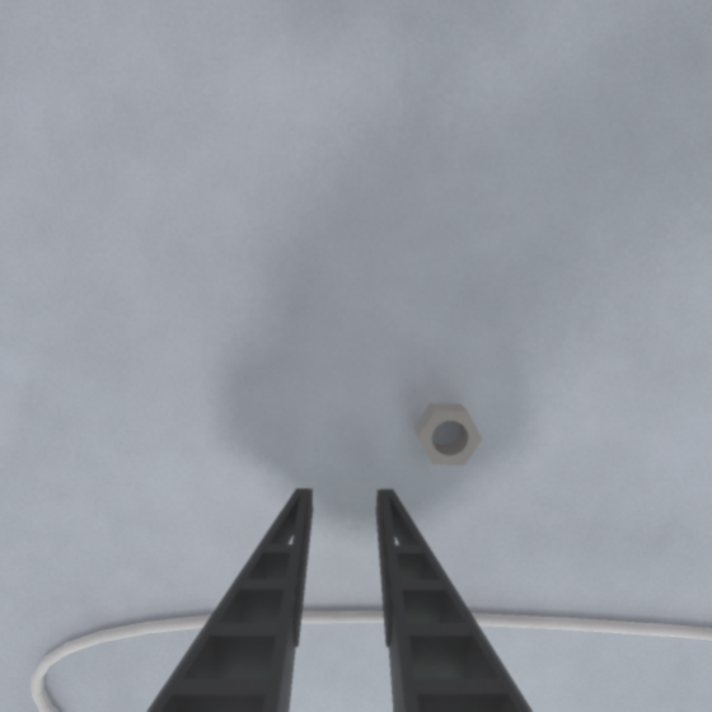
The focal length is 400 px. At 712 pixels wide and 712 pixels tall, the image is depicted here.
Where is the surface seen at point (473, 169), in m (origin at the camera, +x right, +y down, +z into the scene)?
(0.033, -0.052, 0.111)

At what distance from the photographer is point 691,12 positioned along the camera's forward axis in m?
0.105

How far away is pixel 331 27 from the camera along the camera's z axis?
10.6 centimetres

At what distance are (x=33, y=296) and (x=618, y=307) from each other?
17.1 centimetres

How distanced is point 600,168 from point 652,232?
2.4 centimetres

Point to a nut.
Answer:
[453,449]

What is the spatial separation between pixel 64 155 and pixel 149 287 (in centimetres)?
4.2

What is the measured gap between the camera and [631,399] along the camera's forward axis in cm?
12.0

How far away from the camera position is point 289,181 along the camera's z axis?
11.1 cm

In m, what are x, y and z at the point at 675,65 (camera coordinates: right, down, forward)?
(0.086, -0.078, 0.107)

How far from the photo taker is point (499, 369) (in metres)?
0.119

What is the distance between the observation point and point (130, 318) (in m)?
0.116

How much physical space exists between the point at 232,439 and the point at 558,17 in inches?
5.86

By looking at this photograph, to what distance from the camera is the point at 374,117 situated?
0.109m

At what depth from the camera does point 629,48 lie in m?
0.106
